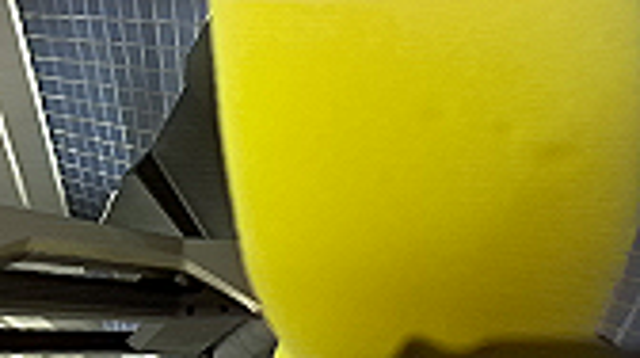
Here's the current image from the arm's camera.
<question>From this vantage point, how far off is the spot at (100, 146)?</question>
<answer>Roughly 967 mm from the viewpoint.</answer>
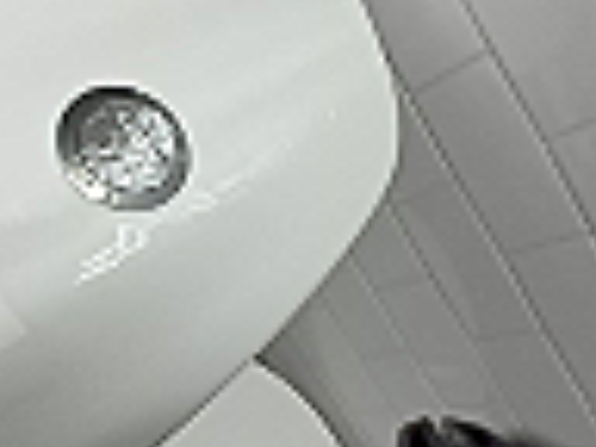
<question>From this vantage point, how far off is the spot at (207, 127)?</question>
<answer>Roughly 277 mm from the viewpoint.</answer>
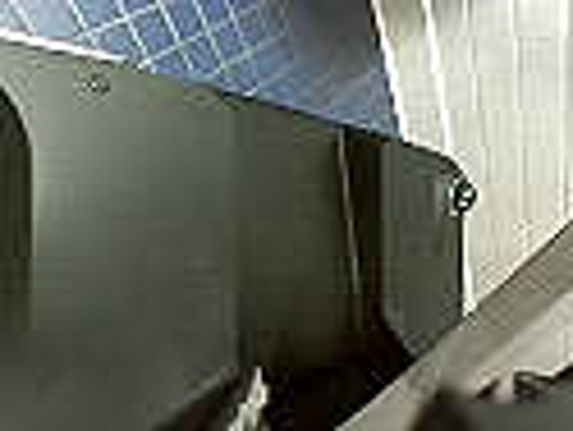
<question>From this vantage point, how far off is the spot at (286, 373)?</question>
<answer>Roughly 361 mm from the viewpoint.</answer>
